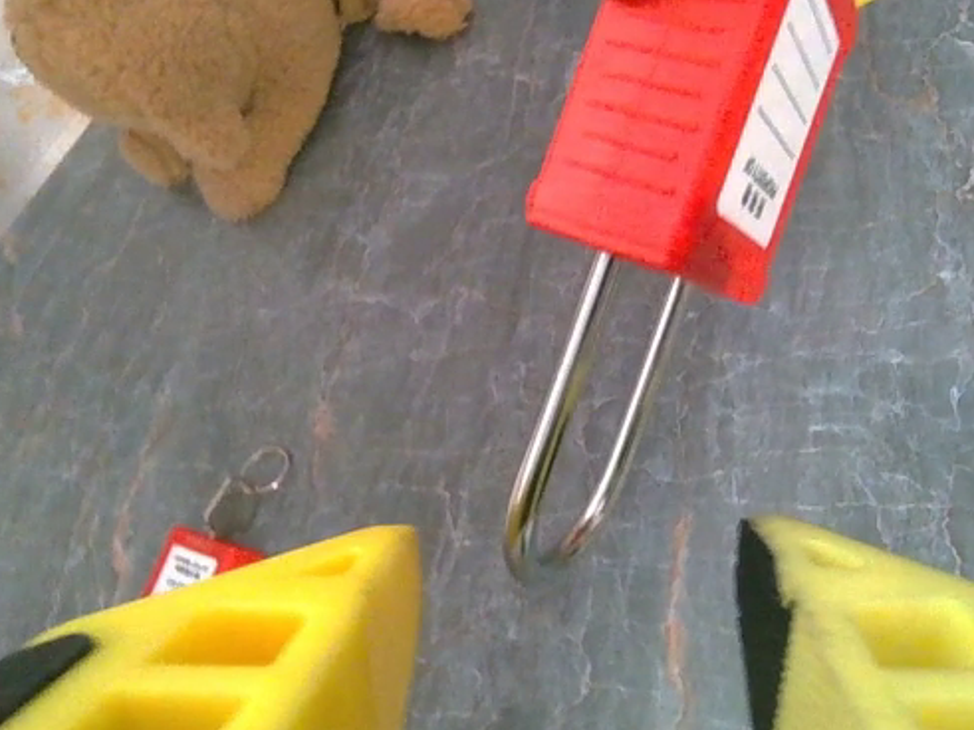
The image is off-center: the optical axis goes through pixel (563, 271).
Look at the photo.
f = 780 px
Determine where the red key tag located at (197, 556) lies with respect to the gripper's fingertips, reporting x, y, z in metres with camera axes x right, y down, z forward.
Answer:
-0.147, 0.078, 0.214
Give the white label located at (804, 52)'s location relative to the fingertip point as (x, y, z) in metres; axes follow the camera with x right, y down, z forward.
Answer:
0.027, -0.061, -0.001
